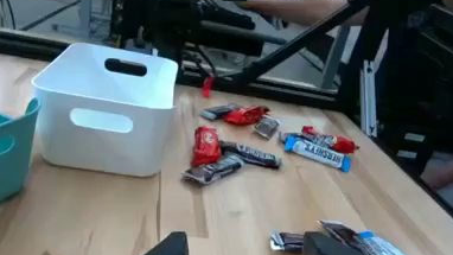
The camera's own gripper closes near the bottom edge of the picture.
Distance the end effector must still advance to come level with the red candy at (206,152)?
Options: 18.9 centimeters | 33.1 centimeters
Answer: 33.1 centimeters
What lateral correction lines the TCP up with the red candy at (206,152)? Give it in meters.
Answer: Left: 0.017 meters
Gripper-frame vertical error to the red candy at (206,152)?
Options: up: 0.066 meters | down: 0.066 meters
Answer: down: 0.066 meters
